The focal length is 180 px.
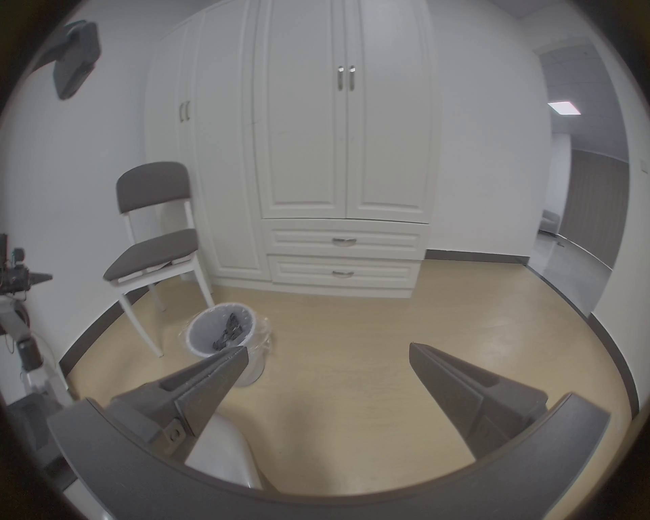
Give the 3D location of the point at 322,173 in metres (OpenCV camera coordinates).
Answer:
(-0.009, -0.366, 0.690)

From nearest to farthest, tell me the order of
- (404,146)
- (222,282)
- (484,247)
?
(404,146) → (222,282) → (484,247)

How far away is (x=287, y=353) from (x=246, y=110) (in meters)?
1.05

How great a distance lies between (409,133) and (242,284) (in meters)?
1.18

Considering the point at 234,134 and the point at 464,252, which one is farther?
the point at 464,252

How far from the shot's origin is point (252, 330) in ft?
1.53

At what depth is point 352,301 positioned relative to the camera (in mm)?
943

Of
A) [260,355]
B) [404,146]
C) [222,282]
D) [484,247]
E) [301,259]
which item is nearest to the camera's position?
[260,355]

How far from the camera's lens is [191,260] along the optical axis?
55.1 centimetres

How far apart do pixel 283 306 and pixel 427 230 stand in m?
0.82

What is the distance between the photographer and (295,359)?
0.63 m

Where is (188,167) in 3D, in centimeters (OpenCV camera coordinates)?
(-71.9, -48.7, 70.4)

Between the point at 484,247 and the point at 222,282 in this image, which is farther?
the point at 484,247

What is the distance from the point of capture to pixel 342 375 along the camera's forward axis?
0.57 meters

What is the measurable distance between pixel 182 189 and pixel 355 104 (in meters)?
0.88

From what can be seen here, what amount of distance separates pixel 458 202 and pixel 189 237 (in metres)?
1.76

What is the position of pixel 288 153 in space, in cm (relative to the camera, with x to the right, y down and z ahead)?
(-15.2, -44.9, 66.1)

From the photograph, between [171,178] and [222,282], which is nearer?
[171,178]

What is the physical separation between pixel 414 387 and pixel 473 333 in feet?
1.53

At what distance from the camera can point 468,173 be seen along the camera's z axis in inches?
40.68

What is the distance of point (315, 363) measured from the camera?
2.036 ft

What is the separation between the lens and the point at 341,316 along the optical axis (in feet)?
2.78

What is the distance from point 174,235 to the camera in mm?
669
